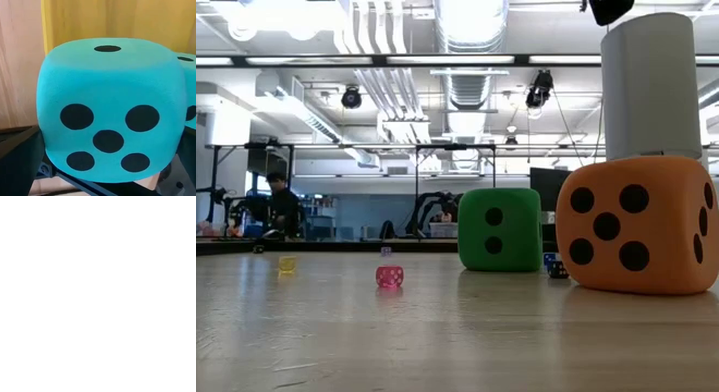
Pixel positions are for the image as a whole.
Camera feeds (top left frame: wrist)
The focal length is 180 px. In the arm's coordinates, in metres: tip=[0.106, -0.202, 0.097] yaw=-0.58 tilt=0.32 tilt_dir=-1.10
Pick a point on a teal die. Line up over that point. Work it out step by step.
Teal die: pixel (109, 109)
Going straight down, the gripper lands at: (110, 130)
Gap right in the image ≈ -0.006 m
Gap up in the image ≈ 0.024 m
Image right, in the arm's axes = (cos(yaw), sin(yaw)) = (cos(-0.58), sin(-0.58)) = (0.836, -0.548)
Image up, in the arm's axes = (-sin(yaw), cos(yaw)) = (0.548, 0.836)
Move = gap right × image right + gap up × image up = -0.006 × (0.836, -0.548) + 0.024 × (0.548, 0.836) = (0.008, 0.023) m
Target = tip + move = (0.106, -0.202) + (0.008, 0.023) = (0.114, -0.179) m
Length of the move = √(0.008² + 0.023²) = 0.024 m
Lined up to begin with (within 0.02 m)? 0.024 ≥ 0.02, so no
